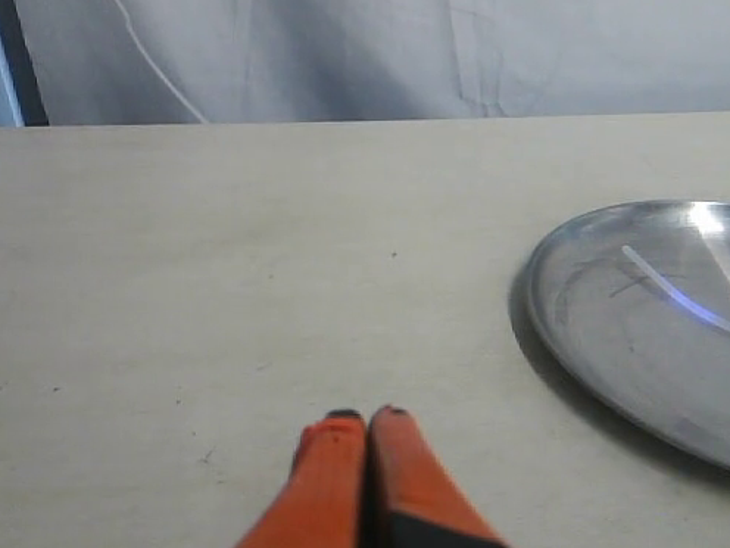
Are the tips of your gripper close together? Yes, the two tips are right next to each other.
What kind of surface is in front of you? It is a pale, flat tabletop with a few small dark marks.
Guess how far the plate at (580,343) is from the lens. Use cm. 39.8 cm.
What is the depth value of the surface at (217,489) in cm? 32.1 cm.
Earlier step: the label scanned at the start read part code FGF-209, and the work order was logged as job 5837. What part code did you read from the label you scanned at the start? FGF-209
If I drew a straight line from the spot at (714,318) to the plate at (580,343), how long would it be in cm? 8.6 cm.
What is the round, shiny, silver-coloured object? A metal plate or tray
